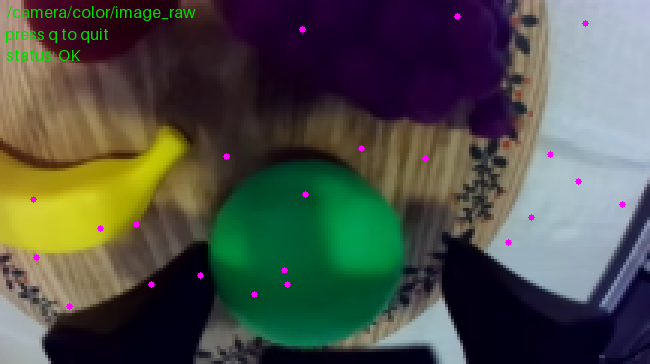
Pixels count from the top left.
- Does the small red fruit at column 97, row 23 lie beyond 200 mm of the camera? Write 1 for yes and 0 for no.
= 0
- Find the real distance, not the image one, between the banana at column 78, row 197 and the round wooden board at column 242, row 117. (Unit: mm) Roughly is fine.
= 74
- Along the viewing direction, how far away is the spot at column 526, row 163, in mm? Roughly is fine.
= 156
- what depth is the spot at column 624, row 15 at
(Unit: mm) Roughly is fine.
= 139
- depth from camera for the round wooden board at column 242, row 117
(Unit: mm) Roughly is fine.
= 147
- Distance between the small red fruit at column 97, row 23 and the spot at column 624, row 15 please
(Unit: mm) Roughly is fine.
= 241
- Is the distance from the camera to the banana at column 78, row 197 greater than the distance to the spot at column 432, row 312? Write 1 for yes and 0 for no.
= 0
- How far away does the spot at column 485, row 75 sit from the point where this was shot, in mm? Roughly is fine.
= 97
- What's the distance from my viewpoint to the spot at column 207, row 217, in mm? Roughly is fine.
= 166
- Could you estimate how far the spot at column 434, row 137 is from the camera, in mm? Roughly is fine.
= 154
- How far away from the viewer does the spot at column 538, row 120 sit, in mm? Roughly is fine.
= 146
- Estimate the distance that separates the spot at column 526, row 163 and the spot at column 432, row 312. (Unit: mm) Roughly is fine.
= 103
